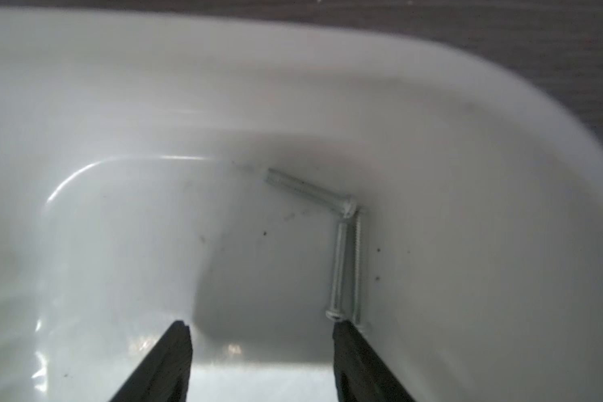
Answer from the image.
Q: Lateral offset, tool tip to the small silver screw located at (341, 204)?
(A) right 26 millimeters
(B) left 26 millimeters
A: (A) right 26 millimeters
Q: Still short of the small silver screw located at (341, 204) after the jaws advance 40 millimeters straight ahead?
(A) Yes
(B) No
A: (B) No
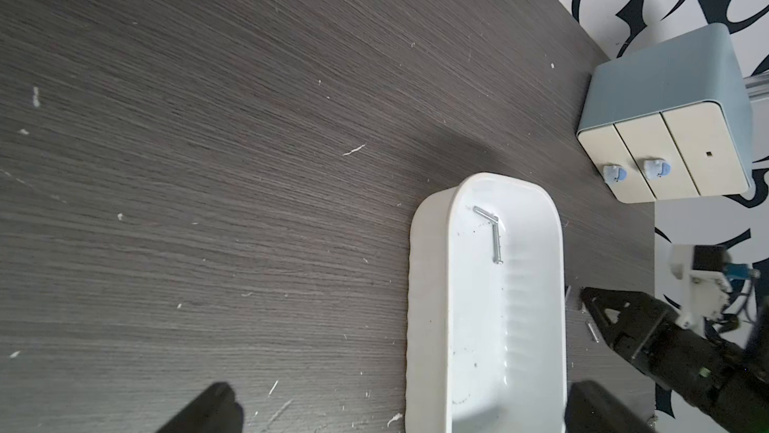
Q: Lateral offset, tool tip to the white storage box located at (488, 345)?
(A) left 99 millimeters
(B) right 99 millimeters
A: (B) right 99 millimeters
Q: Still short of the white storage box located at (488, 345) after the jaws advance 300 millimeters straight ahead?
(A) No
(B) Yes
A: (A) No
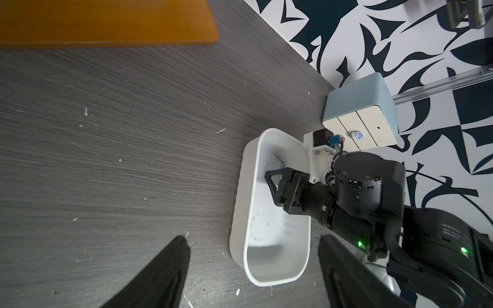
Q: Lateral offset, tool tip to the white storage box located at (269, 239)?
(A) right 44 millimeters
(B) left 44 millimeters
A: (A) right 44 millimeters
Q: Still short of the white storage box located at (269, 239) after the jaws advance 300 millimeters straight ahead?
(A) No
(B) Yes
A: (A) No
